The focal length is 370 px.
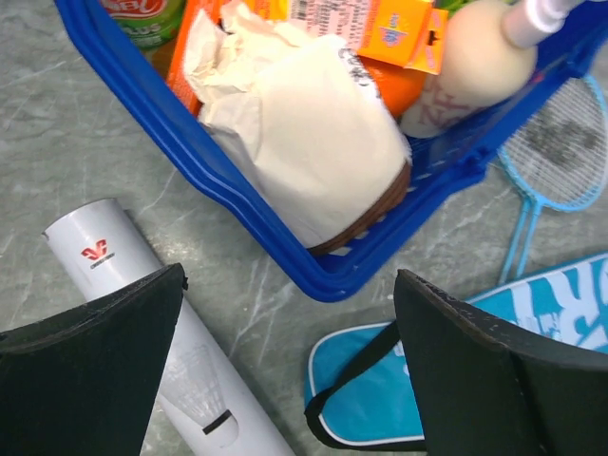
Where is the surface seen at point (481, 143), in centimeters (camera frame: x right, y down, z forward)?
(11.7, -5.7, 24.2)

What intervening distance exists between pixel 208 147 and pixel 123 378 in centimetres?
12.0

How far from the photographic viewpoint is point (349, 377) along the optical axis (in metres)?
0.34

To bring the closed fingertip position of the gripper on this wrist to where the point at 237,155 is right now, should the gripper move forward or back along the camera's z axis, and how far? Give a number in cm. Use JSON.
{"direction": "forward", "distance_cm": 5.9}

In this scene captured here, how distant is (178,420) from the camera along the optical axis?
30.2 cm

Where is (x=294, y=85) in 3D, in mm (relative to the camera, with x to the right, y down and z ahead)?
(-4, -78, 200)

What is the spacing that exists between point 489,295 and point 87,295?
0.39 meters

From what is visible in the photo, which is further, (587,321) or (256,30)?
(587,321)

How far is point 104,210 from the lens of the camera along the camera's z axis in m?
0.31

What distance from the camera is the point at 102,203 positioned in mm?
310

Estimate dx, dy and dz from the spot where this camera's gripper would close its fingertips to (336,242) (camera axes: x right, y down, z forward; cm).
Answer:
(2.7, -1.0, 8.4)

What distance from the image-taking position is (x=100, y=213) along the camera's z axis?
1.002 ft

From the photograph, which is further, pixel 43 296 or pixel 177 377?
pixel 43 296

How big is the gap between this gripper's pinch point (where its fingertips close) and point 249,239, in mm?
250

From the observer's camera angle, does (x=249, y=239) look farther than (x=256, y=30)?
Yes

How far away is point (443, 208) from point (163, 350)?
15.92 inches

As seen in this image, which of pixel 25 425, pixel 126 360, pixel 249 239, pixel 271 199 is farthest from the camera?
pixel 249 239

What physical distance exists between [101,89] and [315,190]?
295mm

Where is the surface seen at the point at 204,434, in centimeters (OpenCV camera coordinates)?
(-8.0, 16.6, 29.9)

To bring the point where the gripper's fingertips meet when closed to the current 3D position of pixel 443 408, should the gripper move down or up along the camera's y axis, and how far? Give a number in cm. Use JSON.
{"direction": "down", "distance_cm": 2.9}

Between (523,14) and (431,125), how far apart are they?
0.11 m

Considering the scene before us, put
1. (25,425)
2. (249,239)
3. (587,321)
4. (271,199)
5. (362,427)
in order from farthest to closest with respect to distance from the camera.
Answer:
(587,321), (249,239), (362,427), (271,199), (25,425)

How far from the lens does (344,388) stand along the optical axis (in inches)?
13.36

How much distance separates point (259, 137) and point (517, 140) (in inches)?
16.88

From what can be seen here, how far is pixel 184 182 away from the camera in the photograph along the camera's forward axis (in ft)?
1.27

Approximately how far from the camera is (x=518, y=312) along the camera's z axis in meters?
0.41

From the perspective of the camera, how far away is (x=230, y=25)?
21.3 centimetres
